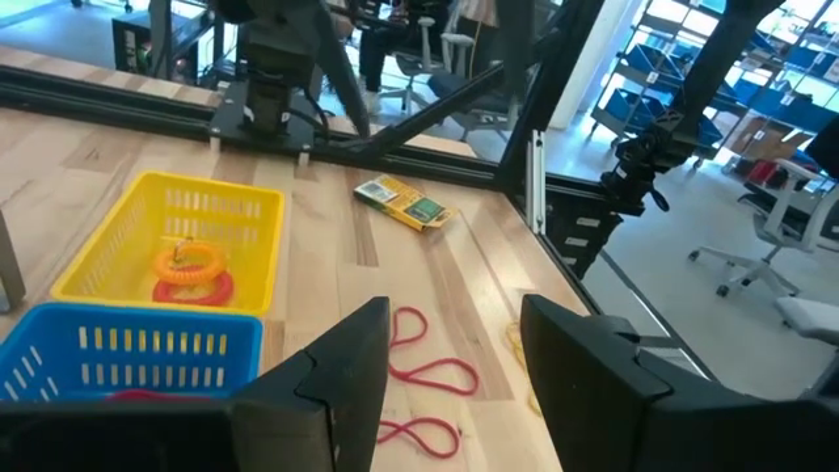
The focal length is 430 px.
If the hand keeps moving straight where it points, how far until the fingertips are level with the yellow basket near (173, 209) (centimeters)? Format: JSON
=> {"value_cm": 24.6}
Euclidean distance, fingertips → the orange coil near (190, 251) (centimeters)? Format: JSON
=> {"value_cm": 30.5}
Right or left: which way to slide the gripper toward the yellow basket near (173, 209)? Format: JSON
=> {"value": "left"}
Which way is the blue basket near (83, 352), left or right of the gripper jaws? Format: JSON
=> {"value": "left"}
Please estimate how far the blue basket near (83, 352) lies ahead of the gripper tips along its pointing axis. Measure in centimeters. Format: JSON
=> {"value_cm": 10.1}
